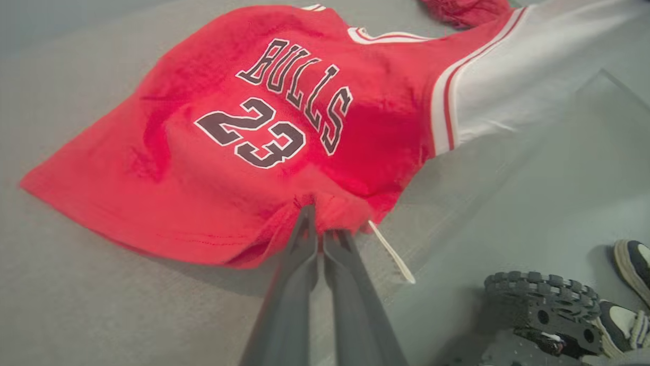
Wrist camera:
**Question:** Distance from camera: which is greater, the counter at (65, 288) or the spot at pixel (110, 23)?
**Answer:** spot at pixel (110, 23)

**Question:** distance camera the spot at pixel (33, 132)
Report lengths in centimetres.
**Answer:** 24.1

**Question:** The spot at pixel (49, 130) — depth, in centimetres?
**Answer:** 24.5

